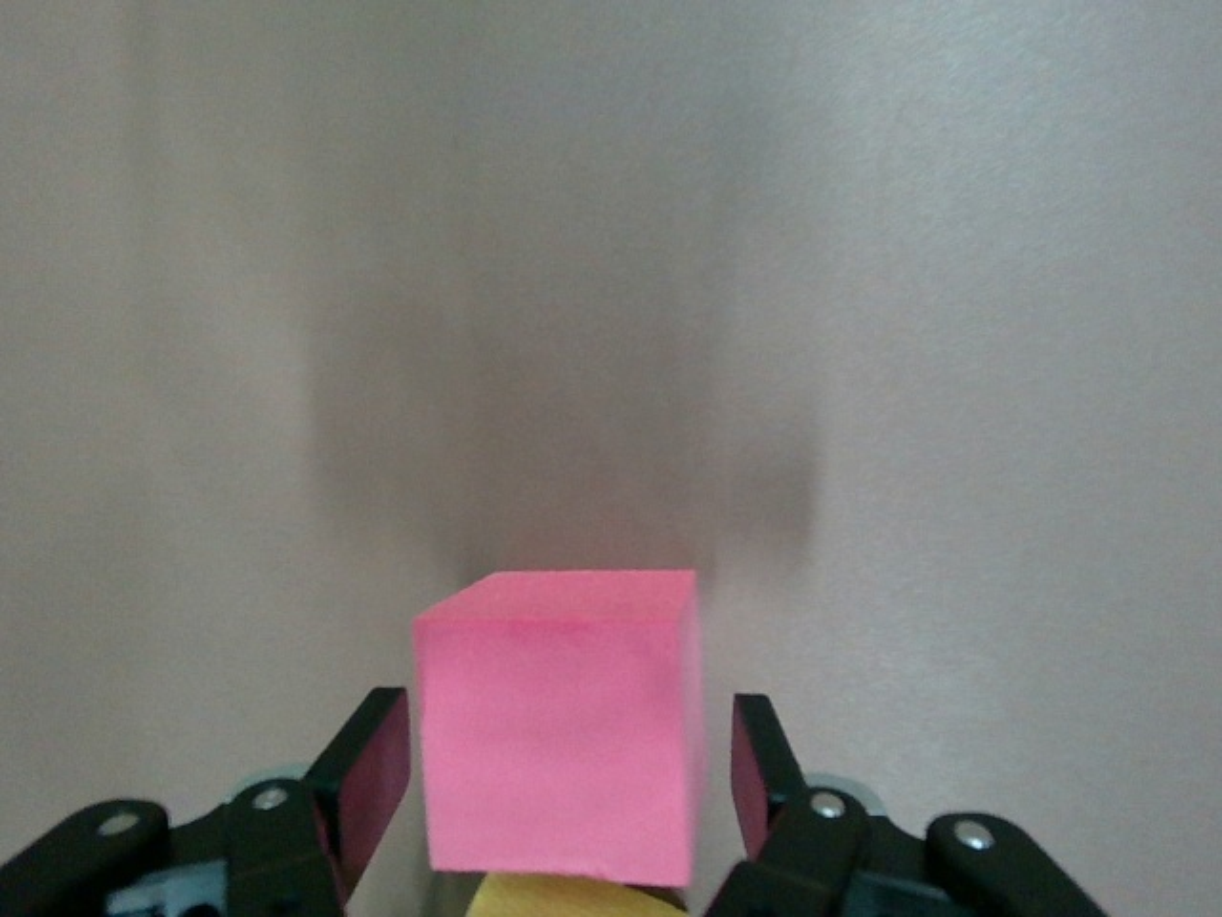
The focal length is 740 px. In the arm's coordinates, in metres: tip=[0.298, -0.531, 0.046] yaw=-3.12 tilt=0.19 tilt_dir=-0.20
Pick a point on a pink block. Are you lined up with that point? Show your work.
Pink block: at (558, 692)
Going straight down, the gripper lands at: (570, 746)
Offset right in the image ≈ -0.002 m
Offset up in the image ≈ 0.013 m
Image right, in the arm's axes = (cos(yaw), sin(yaw)) = (cos(-3.12), sin(-3.12)) = (-1.000, -0.022)
Image up, in the arm's axes = (-sin(yaw), cos(yaw)) = (0.022, -1.000)
Move = offset right · image right + offset up · image up = -0.002 · (-1.000, -0.022) + 0.013 · (0.022, -1.000) = (0.002, -0.013) m
Goal = tip + move = (0.298, -0.531) + (0.002, -0.013) = (0.300, -0.544) m
Length of the move = √(0.002² + (-0.013)²) = 0.013 m
Lined up (within 0.02 m)? 0.013 < 0.02, so yes
